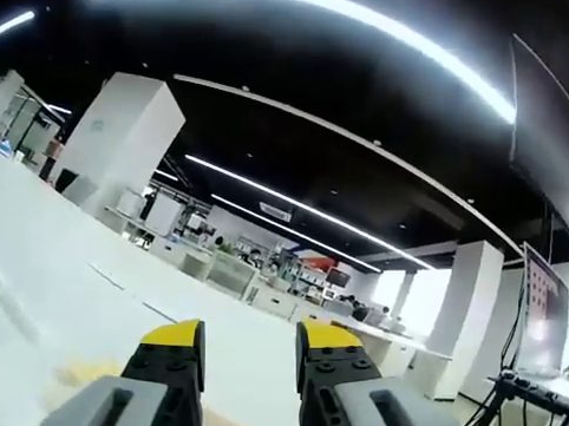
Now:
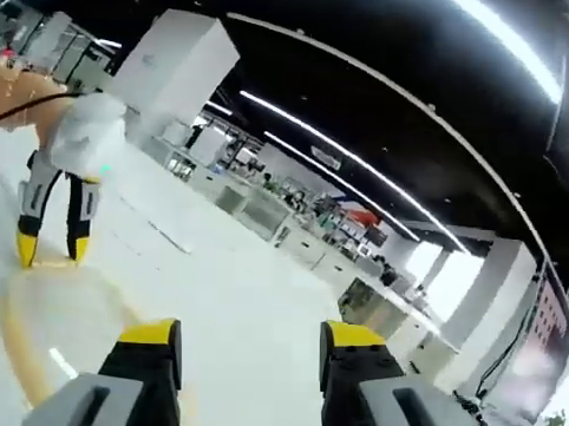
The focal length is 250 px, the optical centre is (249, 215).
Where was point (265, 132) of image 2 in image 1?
[212, 195]
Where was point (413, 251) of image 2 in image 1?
[377, 283]
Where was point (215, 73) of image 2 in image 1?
[163, 138]
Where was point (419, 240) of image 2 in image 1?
[380, 271]
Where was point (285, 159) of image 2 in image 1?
[234, 220]
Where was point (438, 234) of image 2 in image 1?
[398, 260]
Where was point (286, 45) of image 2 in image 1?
[230, 104]
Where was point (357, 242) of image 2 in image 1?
[319, 288]
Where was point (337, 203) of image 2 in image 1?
[293, 254]
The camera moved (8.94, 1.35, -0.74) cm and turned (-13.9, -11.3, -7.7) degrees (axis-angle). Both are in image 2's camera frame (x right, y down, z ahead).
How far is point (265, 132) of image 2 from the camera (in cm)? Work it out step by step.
Same point in image 1: (212, 195)
Lens distortion: small
Corrected for the turn = (212, 195) rotated by (13.9, 11.3, 7.7) degrees = (268, 130)
Shift in x = 268 - 265 = 3 px, too small to triangulate
Depth ~ 449.2 cm
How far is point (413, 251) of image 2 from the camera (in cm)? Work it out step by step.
Same point in image 1: (377, 283)
Lens distortion: too large to triangulate
Depth ~ 422.2 cm
